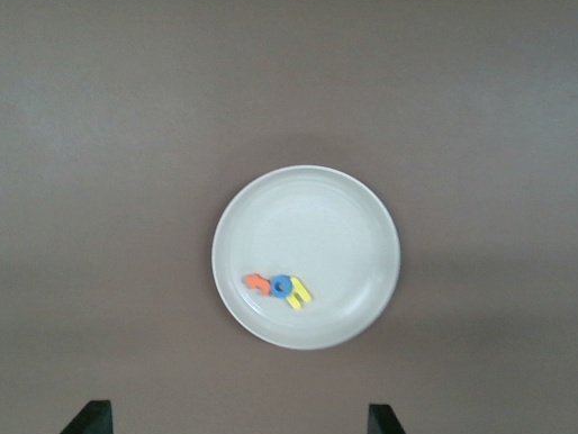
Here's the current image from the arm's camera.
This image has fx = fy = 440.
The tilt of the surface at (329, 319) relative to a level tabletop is 20°.
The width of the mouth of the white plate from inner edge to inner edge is 19cm.
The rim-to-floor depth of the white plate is 2cm.
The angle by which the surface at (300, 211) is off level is 2°.
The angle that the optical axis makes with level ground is 85°.
